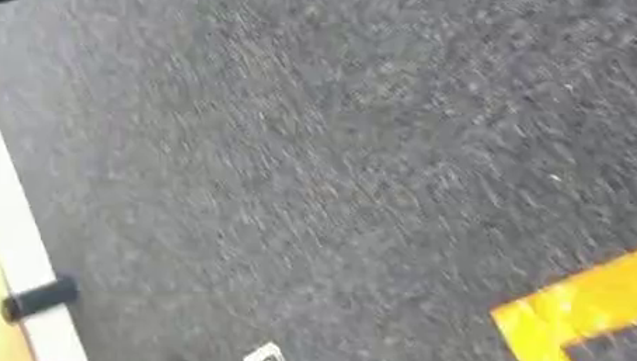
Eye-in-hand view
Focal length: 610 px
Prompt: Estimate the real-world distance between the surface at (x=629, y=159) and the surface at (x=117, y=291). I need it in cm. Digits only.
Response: 97.6

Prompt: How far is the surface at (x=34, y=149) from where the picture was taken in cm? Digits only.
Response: 137.1

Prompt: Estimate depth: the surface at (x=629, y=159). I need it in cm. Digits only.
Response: 52.9

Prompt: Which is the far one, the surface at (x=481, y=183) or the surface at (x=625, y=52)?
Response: surface at (x=481, y=183)

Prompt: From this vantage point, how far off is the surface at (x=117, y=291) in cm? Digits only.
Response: 120.2

